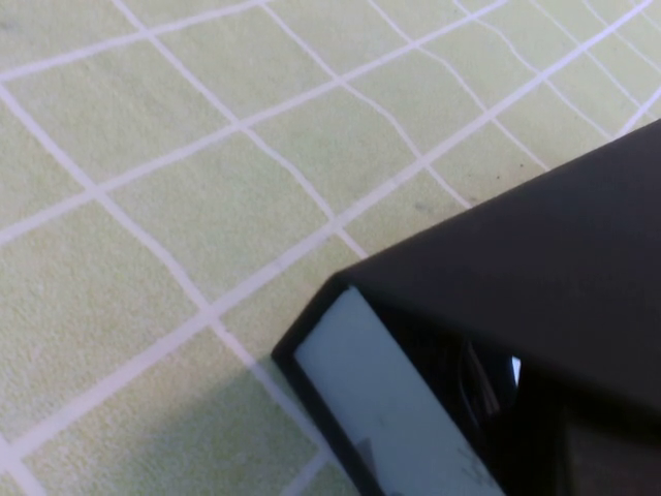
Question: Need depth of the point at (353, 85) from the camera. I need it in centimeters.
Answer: Approximately 20.6 cm.

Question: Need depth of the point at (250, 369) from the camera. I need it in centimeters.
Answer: Approximately 13.7 cm.

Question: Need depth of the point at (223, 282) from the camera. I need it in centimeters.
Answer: Approximately 14.5 cm.

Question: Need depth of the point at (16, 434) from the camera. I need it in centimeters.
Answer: Approximately 11.2 cm.

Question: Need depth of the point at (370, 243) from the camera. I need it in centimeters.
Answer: Approximately 17.2 cm.

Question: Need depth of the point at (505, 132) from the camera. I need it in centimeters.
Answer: Approximately 22.8 cm.

